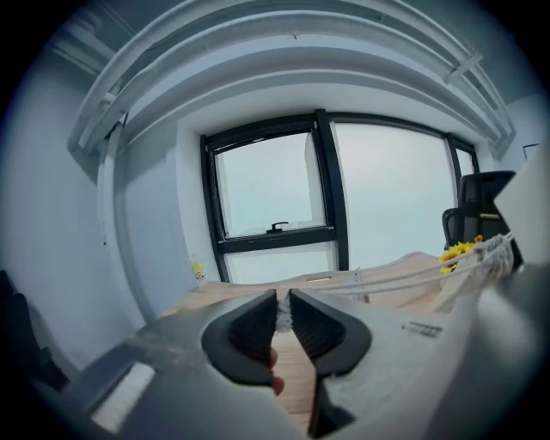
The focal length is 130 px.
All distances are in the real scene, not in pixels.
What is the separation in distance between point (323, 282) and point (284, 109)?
3.519 feet

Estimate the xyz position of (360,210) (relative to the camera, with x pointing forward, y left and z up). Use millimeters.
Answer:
(868, -608, 91)

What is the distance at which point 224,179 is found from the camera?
3.114 feet

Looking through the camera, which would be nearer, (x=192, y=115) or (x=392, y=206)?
(x=192, y=115)

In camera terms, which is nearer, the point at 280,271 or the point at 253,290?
the point at 253,290

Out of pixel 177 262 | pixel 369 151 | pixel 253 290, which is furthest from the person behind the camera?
pixel 369 151

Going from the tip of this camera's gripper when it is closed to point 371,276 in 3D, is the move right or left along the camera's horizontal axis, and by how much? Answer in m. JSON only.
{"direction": "right", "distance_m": 0.423}

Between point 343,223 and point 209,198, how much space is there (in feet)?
3.147

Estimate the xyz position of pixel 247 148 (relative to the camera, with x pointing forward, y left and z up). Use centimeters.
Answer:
(88.7, 23.0, 56.7)

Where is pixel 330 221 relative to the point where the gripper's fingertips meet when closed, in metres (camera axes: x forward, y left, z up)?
(0.739, -0.346, 0.066)

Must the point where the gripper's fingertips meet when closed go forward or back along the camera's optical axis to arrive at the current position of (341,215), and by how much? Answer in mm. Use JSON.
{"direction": "forward", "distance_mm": 689}

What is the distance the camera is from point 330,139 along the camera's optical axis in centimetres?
75.1

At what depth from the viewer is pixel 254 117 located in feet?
2.496

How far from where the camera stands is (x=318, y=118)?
0.738 metres

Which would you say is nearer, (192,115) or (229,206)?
(192,115)

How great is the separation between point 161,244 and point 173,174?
451 millimetres

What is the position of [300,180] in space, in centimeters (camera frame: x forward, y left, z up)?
(90.2, -15.8, 31.1)

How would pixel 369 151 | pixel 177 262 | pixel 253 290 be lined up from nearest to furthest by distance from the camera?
pixel 253 290, pixel 177 262, pixel 369 151

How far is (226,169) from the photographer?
93.5 centimetres

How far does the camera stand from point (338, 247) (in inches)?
32.67

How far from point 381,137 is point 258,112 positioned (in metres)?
0.974

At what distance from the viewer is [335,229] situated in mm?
825

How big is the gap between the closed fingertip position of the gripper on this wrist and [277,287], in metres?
0.528

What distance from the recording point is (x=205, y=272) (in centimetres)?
71.7

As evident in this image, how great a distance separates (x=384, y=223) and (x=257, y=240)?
3.254 ft

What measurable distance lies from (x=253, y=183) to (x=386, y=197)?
40.82 inches

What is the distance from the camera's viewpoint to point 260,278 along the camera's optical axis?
98.0 cm
